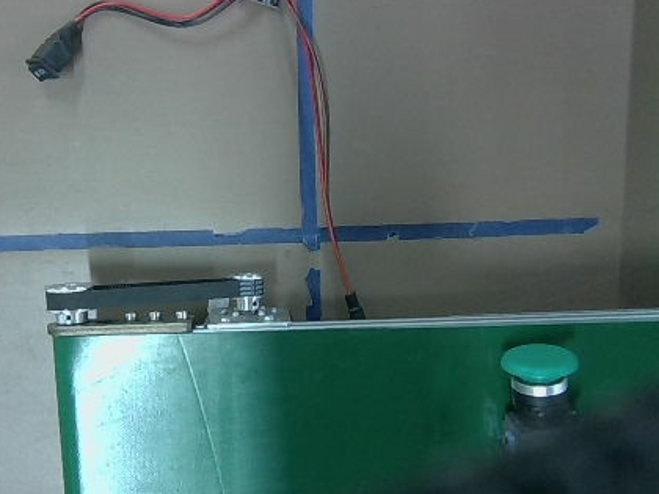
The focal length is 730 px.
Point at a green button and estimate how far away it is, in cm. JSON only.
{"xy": [534, 363], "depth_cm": 39.2}
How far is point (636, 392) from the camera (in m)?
0.408
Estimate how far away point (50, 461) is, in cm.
49.4
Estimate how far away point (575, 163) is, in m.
0.463
